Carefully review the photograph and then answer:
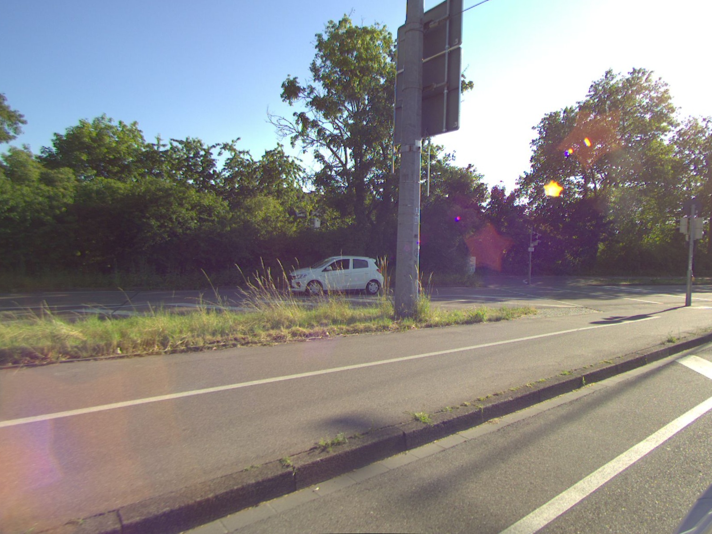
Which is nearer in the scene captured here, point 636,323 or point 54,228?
point 636,323

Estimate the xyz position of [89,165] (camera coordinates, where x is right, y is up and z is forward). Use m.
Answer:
(-15.41, 5.64, 26.11)

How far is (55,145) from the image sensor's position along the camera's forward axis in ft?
76.5

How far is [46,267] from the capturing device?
17.9m

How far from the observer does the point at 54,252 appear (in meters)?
17.9

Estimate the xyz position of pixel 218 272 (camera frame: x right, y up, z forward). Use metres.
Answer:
(-6.11, -0.21, 19.90)

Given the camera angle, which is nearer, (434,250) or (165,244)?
(165,244)

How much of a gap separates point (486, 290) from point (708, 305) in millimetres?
7991

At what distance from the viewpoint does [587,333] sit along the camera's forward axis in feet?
26.6

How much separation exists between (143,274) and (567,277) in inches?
1048

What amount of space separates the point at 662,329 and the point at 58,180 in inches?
954

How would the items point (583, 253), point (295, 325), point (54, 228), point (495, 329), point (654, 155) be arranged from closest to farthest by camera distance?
point (295, 325), point (495, 329), point (54, 228), point (654, 155), point (583, 253)

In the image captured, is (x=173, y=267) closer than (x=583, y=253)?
Yes

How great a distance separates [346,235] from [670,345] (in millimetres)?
16490

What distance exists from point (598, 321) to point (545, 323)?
5.56 feet

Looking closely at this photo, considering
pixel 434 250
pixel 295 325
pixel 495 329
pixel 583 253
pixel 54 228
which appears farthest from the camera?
pixel 583 253

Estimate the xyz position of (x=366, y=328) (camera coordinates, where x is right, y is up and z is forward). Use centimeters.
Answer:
(19, -106, 795)

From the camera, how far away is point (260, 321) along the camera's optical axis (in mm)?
7708

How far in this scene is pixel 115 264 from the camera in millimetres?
19268

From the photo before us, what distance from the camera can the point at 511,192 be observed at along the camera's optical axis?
36072mm

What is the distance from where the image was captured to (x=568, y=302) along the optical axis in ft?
49.5

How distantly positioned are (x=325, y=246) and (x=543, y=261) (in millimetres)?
20024

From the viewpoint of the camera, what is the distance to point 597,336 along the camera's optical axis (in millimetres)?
7768
